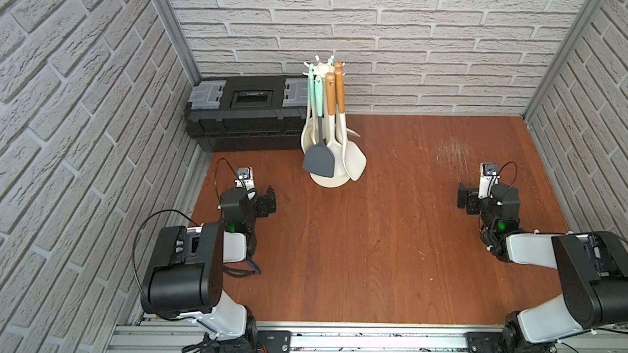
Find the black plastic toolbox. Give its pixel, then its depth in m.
(222, 114), 0.985 m
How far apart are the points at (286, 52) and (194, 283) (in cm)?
78.9
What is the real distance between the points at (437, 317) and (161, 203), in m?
0.818
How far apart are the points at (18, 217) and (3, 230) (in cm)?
2.8
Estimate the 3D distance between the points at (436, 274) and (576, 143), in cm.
59.1
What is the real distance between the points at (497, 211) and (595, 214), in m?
0.393
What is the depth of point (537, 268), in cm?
88.0
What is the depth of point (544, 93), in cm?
115.4
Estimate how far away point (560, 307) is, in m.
0.541
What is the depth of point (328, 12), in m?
0.968
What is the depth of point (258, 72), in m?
1.126
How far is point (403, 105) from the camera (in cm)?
124.2
